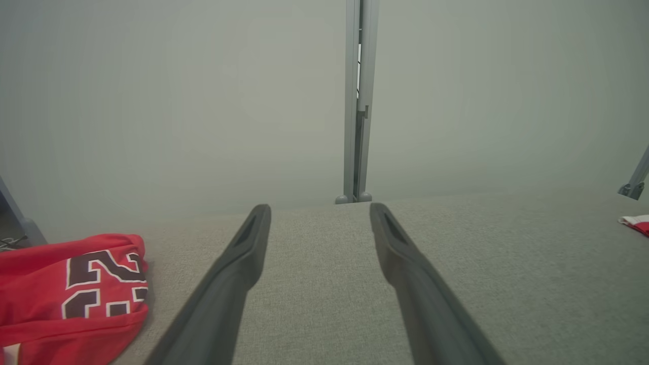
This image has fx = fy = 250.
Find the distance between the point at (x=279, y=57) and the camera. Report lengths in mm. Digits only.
596
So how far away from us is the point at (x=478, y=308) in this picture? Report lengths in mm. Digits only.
251
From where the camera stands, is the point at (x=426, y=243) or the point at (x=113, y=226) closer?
point at (x=426, y=243)
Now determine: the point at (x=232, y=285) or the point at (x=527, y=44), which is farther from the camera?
point at (x=527, y=44)
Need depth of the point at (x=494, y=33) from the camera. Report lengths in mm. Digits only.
618
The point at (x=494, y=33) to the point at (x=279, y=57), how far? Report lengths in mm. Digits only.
550
